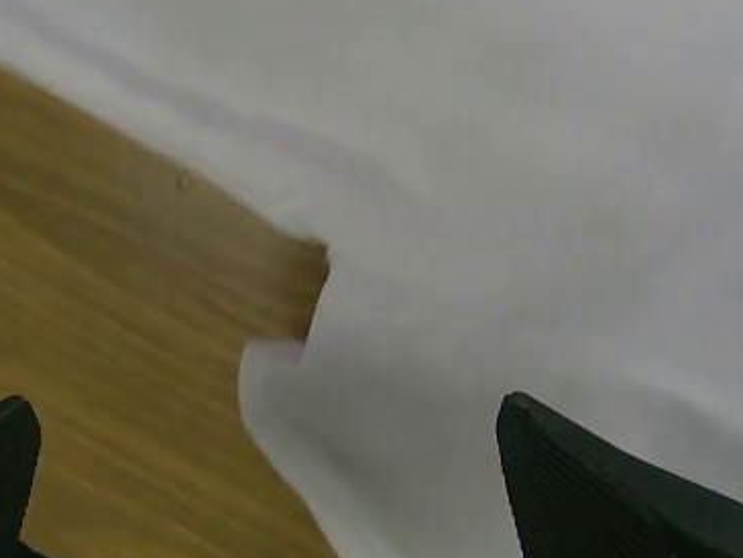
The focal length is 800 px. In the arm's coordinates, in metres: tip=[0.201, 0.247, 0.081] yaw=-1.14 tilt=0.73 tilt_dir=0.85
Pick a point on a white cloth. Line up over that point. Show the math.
White cloth: at (585, 84)
Going straight down, the gripper lands at: (352, 335)
Gap right in the image ~ 0.053 m
Gap up in the image ~ 0.060 m
Image right, in the arm's axes = (cos(yaw), sin(yaw)) = (cos(-1.14), sin(-1.14)) = (0.418, -0.909)
Image up, in the arm's axes = (-sin(yaw), cos(yaw)) = (0.909, 0.418)
Move = gap right * image right + gap up * image up = 0.053 * (0.418, -0.909) + 0.060 * (0.909, 0.418) = (0.077, -0.023) m
New position = tip + move = (0.201, 0.247) + (0.077, -0.023) = (0.278, 0.224) m
Length of the move = sqrt(0.077**2 + (-0.023)**2) = 0.080 m
Lined up before the move (within 0.02 m)? 0.080 >= 0.02, so no
